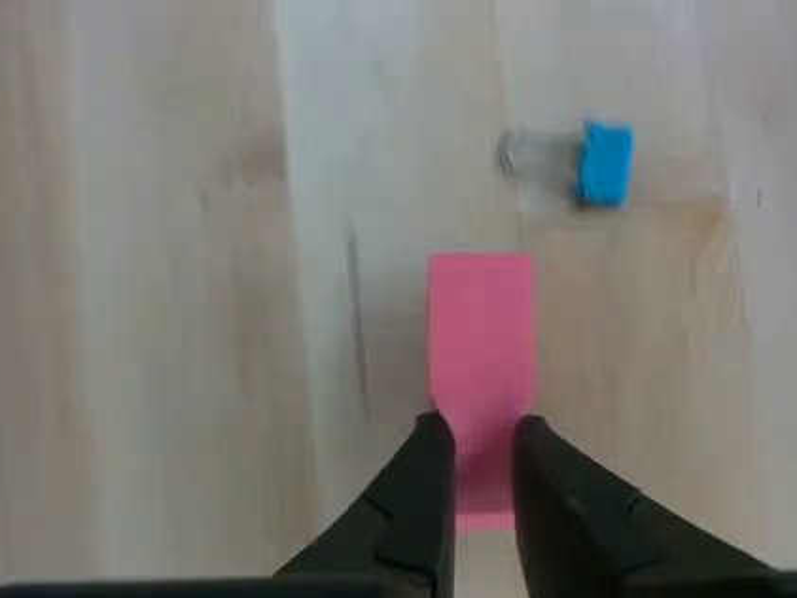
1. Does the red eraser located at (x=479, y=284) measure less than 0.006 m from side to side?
no
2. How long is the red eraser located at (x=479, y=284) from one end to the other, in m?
0.044
